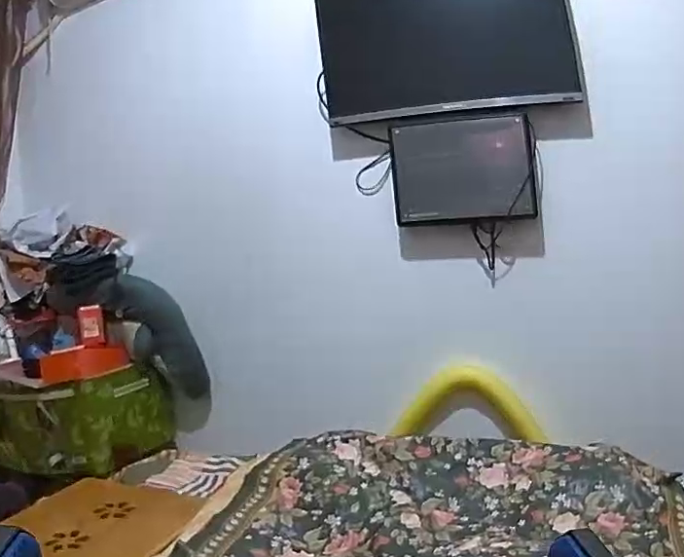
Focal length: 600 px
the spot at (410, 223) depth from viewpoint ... 1.68 metres
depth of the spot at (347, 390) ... 1.84 metres
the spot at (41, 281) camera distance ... 1.94 metres
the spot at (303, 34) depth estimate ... 1.81 metres
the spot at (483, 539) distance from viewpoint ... 0.69 metres
